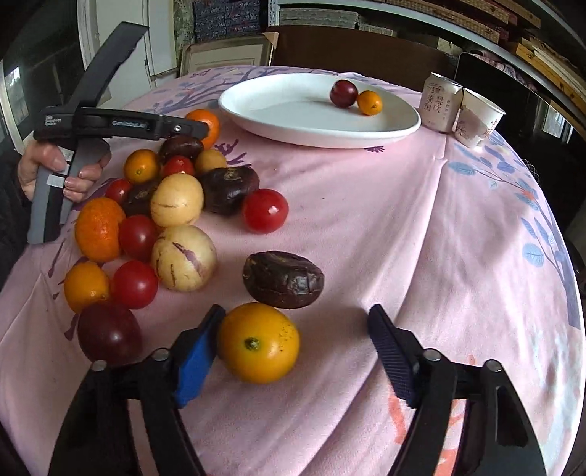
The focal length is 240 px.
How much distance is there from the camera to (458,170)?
21.2 cm

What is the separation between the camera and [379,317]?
0.099 metres

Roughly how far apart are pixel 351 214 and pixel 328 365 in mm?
106

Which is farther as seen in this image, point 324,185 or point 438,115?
point 438,115

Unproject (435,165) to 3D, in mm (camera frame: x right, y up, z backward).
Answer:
(158, 82, -217)

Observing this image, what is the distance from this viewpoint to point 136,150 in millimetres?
172

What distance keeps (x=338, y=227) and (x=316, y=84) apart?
0.308 meters

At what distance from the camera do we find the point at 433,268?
5.28 inches

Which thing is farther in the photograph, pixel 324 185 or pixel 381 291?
pixel 324 185

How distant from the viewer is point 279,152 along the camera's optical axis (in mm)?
218

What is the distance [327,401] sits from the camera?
89 millimetres

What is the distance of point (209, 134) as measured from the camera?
20.7cm

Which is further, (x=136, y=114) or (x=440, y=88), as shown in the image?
(x=440, y=88)

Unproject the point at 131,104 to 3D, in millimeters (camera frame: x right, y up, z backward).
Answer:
(-374, 313, -382)

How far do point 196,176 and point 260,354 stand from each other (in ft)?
0.490

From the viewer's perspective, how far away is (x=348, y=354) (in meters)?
0.104

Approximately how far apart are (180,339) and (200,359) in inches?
0.44

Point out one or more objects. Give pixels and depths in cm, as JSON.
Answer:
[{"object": "plate", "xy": [297, 117], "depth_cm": 26.5}, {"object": "dark wrinkled fruit", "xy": [283, 279], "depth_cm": 10.0}, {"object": "yellow-orange citrus", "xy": [258, 342], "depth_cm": 7.9}, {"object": "can", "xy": [440, 102], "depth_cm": 25.2}]
